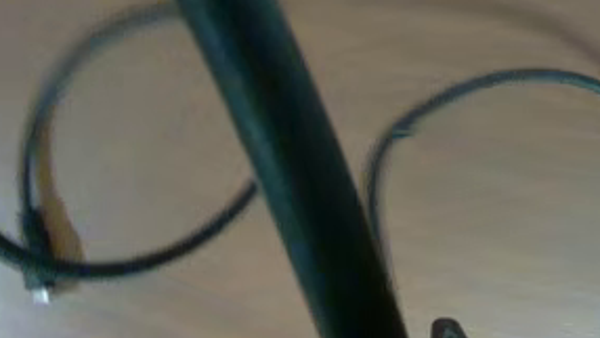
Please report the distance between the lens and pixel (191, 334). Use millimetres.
354mm.
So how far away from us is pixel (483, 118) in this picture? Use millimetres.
310mm.
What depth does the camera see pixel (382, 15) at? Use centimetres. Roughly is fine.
32cm.
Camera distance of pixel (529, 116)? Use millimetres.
304mm.
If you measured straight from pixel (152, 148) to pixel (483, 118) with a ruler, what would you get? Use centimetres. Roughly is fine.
16cm.
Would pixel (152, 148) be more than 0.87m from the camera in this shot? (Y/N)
N.
